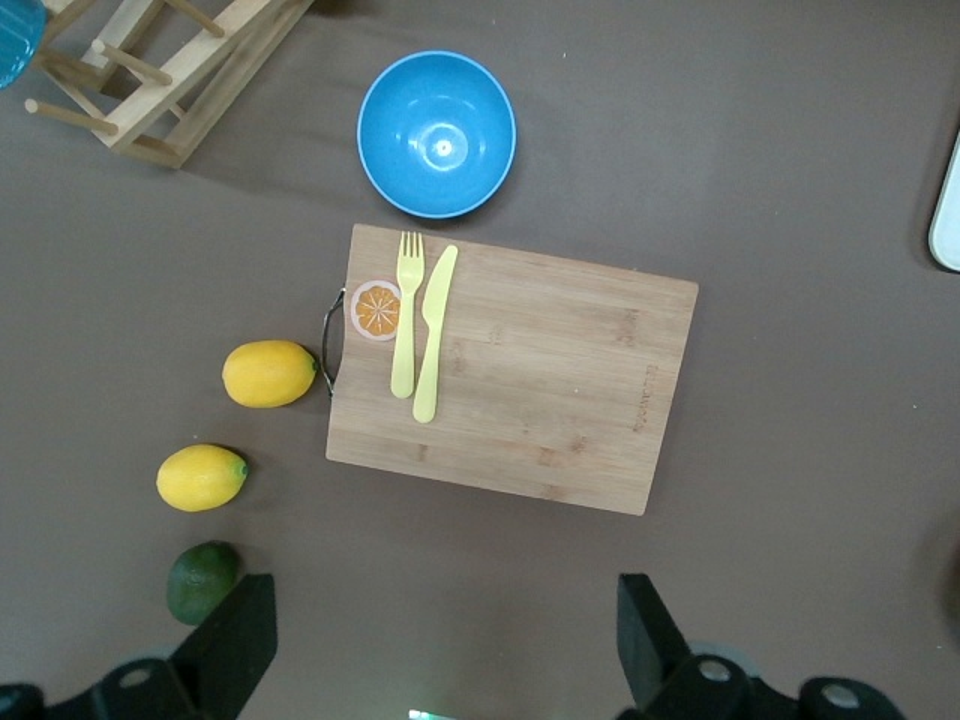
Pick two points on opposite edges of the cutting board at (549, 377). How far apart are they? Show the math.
True size ≈ 32.3 cm
Edge pixels: (343, 341), (671, 399)
Size in the image = √((671 − 343)² + (399 − 341)²) = 333 px
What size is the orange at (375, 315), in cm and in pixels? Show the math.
True size ≈ 5.6 cm
Edge pixels: (375, 281), (375, 339)
Size in the image = 339 − 281 = 58 px
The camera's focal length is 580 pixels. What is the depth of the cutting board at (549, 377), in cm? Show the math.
Distance = focal length × true size / size in the image = 580 × 32.3 / 333 = 56.3 cm
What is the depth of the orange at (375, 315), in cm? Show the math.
Distance = focal length × true size / size in the image = 580 × 5.6 / 58 = 56.0 cm
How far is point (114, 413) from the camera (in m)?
0.60
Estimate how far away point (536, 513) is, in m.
0.60
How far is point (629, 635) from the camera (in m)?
0.14
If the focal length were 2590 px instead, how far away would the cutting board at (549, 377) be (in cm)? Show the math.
Distance = focal length × true size / size in the image = 2590 × 32.3 / 333 = 251.2 cm
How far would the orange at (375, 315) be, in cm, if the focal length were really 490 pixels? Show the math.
Distance = focal length × true size / size in the image = 490 × 5.6 / 58 = 47.3 cm
